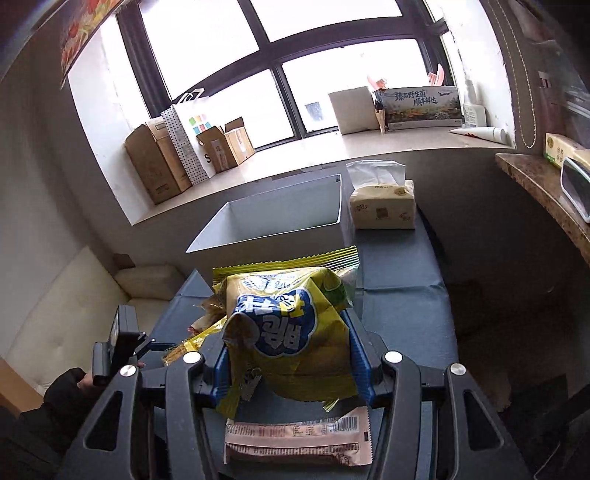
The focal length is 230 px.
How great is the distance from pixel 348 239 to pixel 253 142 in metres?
0.984

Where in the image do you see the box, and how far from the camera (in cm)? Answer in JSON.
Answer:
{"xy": [280, 222], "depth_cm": 55.0}

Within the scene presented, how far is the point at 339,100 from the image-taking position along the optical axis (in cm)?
69.3

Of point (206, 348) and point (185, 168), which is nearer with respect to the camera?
point (206, 348)

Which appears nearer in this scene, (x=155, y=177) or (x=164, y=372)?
(x=164, y=372)

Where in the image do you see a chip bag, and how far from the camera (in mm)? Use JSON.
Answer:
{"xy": [291, 325], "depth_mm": 90}

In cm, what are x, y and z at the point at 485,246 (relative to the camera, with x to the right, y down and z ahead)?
(58.8, -2.9, 49.9)

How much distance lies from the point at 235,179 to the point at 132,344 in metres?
0.600

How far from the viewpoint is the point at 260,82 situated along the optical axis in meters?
0.870

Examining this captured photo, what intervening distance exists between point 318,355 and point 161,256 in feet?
3.541

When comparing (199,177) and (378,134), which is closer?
(378,134)

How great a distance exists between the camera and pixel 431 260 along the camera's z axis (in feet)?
1.116

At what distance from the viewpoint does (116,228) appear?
0.947 meters

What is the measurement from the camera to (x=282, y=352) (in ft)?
0.299

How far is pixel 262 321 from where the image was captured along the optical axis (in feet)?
0.292

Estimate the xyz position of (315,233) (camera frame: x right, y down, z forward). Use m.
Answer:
(0.035, -0.031, 0.315)

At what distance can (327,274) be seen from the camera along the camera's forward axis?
0.111 meters

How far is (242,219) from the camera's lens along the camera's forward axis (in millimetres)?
569

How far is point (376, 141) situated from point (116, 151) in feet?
3.689
